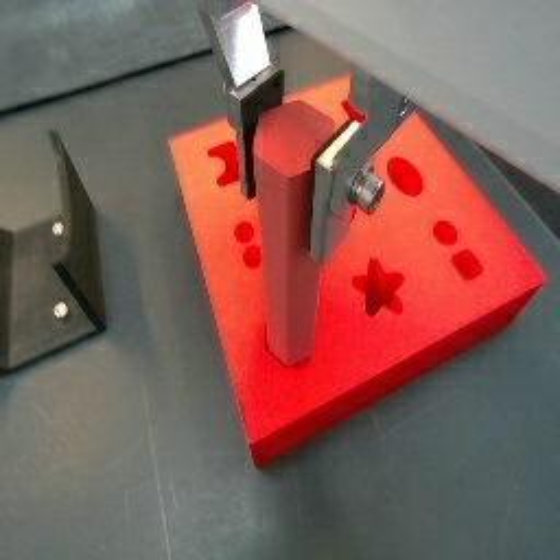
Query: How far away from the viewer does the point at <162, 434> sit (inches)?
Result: 9.8
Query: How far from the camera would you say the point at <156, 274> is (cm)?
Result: 31.1
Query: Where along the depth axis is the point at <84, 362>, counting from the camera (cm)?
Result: 27.5
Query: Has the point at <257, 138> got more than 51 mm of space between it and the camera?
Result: yep
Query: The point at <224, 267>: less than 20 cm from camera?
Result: nope
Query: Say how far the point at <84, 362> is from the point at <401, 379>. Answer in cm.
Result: 24.8
